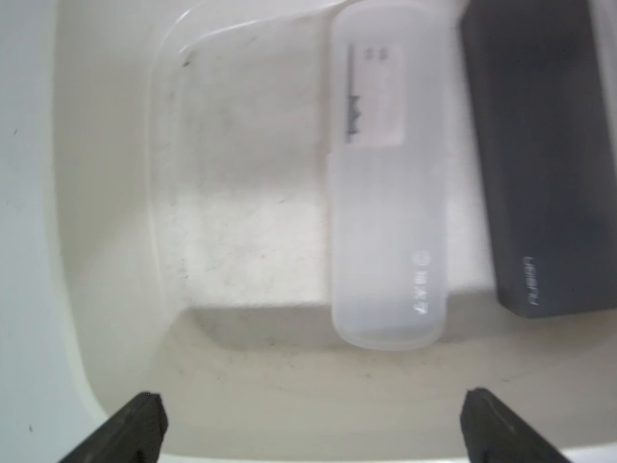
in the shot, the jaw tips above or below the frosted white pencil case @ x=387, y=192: below
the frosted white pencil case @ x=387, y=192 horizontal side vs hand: right
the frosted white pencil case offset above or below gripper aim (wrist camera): up: 6 mm
